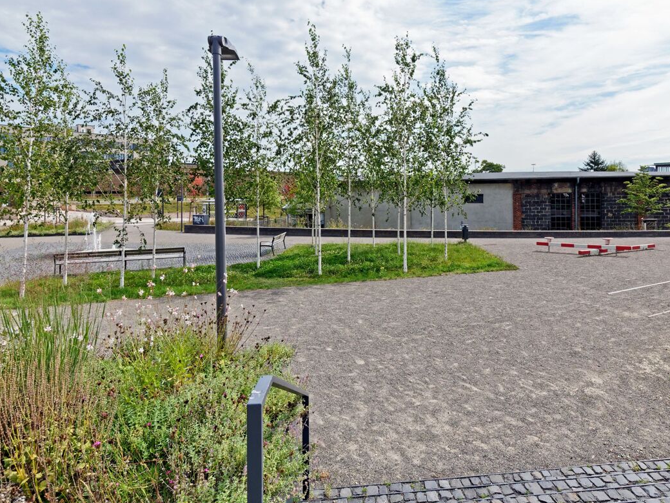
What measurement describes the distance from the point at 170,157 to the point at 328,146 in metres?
5.19

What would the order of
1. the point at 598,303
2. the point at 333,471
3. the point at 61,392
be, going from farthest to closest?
the point at 598,303 > the point at 333,471 > the point at 61,392

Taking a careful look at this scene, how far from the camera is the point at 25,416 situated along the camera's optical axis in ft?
9.99

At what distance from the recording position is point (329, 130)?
14.8m

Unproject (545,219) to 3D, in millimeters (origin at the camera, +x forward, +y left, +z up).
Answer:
(29509, -14089, 2206)

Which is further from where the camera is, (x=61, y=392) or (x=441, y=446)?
(x=441, y=446)

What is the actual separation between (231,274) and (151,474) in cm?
1096

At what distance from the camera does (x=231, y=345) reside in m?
5.38

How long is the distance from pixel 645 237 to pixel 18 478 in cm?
2964

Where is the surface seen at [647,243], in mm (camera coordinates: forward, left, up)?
(21170, -14939, 435)

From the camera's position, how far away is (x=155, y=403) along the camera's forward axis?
12.3 ft

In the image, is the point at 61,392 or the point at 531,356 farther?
the point at 531,356

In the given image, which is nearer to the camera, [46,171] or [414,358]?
[414,358]

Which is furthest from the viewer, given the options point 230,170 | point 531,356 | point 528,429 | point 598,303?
point 230,170

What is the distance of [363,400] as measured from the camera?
5536 millimetres

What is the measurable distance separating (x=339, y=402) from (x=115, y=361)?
2586 millimetres

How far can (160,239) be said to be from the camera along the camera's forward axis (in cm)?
2739

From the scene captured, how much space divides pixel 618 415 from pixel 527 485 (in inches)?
85.2

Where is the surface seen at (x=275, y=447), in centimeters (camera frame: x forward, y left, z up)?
(345, 46, -148)

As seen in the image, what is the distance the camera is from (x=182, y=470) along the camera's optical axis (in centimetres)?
304

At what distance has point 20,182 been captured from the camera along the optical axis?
9.82m

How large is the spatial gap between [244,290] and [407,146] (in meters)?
7.45

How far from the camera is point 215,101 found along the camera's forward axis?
5.95 metres
